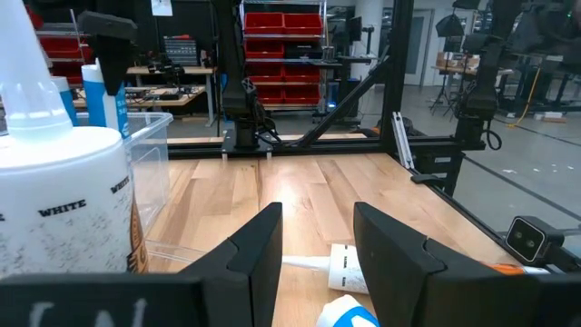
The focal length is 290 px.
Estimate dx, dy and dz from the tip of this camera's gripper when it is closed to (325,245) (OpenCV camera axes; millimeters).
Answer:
(35, 92, 300)

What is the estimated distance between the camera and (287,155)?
74.5cm

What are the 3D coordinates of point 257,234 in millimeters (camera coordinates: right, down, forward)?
(-9, 18, 77)

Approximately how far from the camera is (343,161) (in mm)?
714

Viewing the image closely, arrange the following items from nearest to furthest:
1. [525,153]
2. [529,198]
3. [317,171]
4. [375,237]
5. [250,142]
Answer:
[375,237] < [317,171] < [250,142] < [529,198] < [525,153]

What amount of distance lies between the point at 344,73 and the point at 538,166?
2.26 metres

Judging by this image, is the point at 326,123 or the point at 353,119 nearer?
the point at 326,123

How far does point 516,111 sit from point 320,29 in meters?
2.89

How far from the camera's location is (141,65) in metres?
3.63

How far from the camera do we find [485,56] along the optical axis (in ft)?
2.22

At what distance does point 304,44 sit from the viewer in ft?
14.30

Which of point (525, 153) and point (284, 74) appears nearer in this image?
point (525, 153)

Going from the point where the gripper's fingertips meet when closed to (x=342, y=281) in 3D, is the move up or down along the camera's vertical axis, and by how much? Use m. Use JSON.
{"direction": "down", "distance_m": 0.104}

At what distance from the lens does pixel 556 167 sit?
282.9 centimetres

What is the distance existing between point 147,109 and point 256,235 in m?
1.97

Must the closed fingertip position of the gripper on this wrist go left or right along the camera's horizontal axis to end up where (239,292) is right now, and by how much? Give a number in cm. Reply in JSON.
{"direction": "left", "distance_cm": 2.0}

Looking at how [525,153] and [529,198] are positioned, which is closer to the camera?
[529,198]

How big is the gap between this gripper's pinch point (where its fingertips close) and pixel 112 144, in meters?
0.09

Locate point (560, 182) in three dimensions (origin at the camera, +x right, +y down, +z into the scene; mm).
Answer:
(2323, 138, 2524)

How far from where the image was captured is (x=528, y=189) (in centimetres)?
239.0

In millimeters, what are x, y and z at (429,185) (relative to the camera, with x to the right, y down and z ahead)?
(276, 39, 591)

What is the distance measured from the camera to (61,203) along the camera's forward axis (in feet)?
0.34

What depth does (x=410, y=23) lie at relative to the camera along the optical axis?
2.149 ft

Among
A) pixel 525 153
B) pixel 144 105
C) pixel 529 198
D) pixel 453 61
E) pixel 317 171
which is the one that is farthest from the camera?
pixel 453 61

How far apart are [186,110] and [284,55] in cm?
171.4

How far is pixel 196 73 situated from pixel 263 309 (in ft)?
14.22

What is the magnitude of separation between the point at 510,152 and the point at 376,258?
3976 mm
